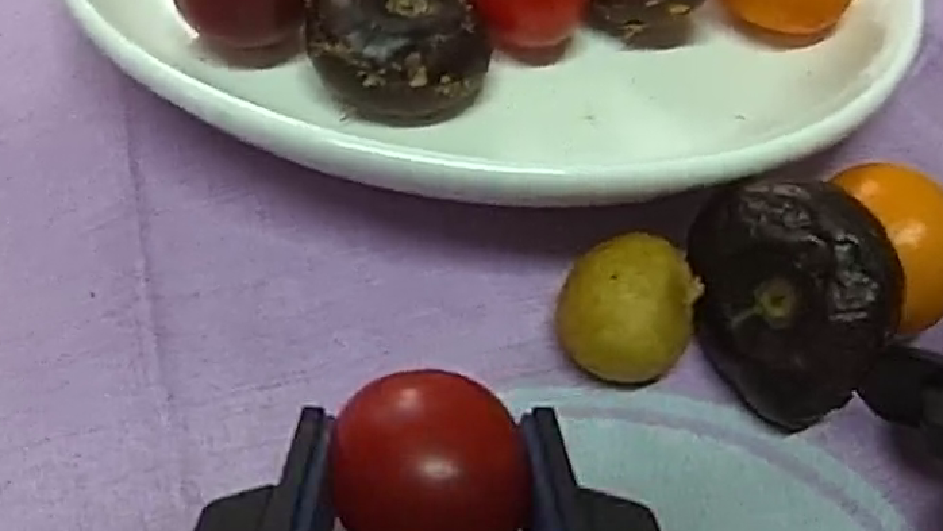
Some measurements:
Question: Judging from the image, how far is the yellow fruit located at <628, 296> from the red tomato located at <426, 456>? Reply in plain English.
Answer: The 3D distance between the yellow fruit located at <628, 296> and the red tomato located at <426, 456> comes to 5.9 centimeters.

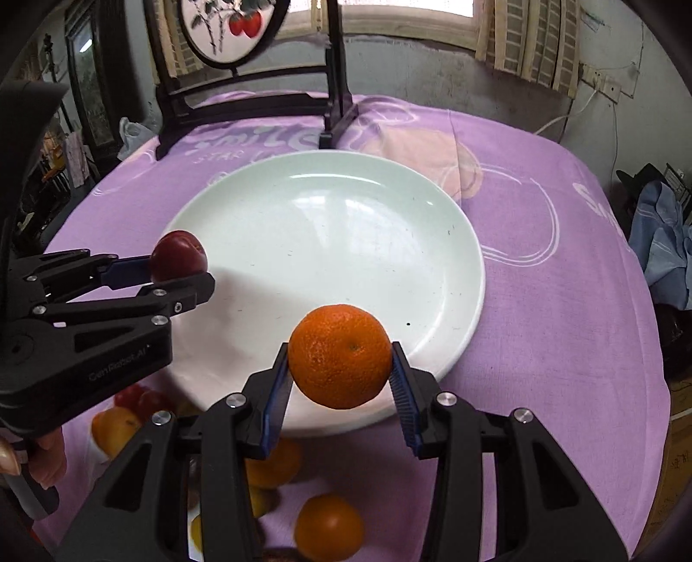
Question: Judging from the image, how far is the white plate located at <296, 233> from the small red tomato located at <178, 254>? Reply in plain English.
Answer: The 3D distance between the white plate located at <296, 233> and the small red tomato located at <178, 254> comes to 10.8 centimeters.

